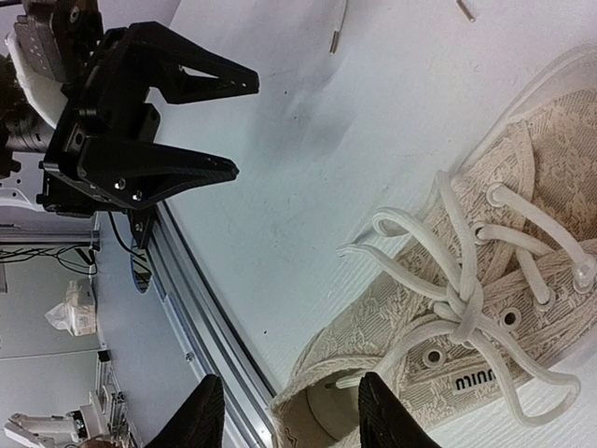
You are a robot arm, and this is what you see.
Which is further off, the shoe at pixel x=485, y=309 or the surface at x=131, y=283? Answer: the surface at x=131, y=283
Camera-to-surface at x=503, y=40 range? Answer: about 13.1 cm
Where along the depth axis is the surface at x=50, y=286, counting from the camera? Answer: about 120.5 cm
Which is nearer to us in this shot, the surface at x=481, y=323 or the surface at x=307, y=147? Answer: the surface at x=481, y=323
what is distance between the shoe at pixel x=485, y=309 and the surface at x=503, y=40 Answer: about 14.5 cm
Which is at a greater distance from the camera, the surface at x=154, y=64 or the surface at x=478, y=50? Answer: the surface at x=154, y=64
